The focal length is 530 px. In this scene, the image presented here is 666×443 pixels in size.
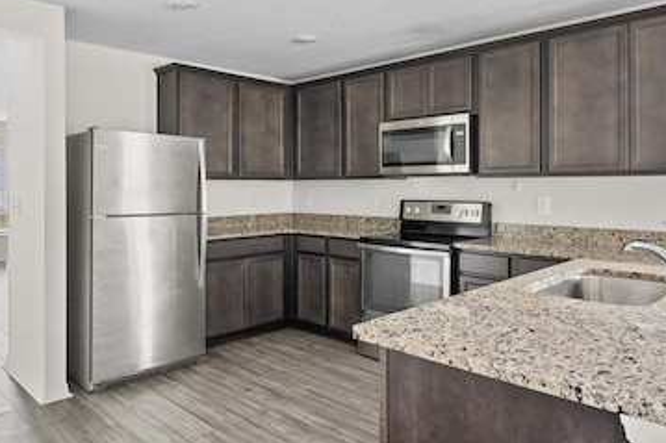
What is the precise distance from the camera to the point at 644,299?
234cm

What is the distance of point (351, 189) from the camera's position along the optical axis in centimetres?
499

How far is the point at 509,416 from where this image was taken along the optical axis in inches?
49.0

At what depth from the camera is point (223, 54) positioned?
4201 mm

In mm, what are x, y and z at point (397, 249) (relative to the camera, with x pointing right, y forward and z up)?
(456, 3962, -185)

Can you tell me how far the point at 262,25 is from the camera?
3.43 metres

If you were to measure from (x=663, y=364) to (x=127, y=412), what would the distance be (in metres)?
2.77

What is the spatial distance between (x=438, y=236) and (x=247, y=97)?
2.02 m

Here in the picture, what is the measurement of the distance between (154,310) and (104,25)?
196 centimetres

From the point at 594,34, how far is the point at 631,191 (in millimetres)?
990

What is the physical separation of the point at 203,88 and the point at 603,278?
320 cm

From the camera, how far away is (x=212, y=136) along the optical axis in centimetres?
435

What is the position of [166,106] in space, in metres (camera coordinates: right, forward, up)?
(-1.35, 4.08, 0.93)

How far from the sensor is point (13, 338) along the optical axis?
11.4ft

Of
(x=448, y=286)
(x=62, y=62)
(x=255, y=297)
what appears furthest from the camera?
(x=255, y=297)

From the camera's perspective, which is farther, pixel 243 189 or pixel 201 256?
pixel 243 189

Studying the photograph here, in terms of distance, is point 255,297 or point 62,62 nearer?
point 62,62

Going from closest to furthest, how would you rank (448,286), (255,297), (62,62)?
1. (62,62)
2. (448,286)
3. (255,297)

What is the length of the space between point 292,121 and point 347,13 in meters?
1.86

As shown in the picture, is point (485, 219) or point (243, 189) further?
point (243, 189)

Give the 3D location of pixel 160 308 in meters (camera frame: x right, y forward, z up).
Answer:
(-1.19, 3.61, -0.59)

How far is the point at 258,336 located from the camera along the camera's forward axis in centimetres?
460

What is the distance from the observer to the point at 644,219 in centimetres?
340
